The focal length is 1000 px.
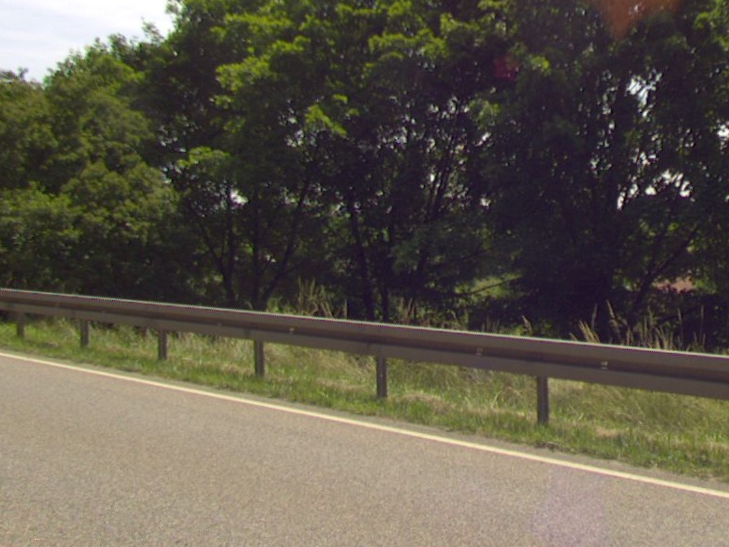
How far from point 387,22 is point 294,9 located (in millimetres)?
2807

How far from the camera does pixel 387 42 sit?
78.1ft

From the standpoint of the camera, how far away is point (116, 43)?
98.3ft

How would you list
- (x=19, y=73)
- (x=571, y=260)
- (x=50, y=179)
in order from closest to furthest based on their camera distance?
(x=571, y=260) < (x=50, y=179) < (x=19, y=73)

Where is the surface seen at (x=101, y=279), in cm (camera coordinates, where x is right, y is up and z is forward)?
(-542, -8, 2176)

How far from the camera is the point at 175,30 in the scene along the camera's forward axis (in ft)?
103

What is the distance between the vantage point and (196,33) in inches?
1094

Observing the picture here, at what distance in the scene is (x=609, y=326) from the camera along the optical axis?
1975cm

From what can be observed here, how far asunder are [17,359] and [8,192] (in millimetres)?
9488

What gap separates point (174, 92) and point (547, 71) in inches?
635

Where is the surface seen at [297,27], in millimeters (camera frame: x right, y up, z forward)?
(-1509, 5553, 23180)

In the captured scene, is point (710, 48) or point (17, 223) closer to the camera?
point (710, 48)

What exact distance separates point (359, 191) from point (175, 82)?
11.1 metres

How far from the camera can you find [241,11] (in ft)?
95.6

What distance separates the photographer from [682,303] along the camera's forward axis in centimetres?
2482

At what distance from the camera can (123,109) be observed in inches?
1010

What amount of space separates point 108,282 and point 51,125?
13.0 ft

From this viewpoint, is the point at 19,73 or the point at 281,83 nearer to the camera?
the point at 281,83

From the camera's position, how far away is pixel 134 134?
81.5 ft

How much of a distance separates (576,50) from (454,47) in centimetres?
234

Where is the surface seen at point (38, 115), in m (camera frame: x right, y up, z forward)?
(-7.23, 3.48, 23.27)

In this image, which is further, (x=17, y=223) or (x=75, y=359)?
(x=17, y=223)

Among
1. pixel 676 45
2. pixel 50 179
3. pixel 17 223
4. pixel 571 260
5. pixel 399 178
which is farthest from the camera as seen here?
pixel 399 178
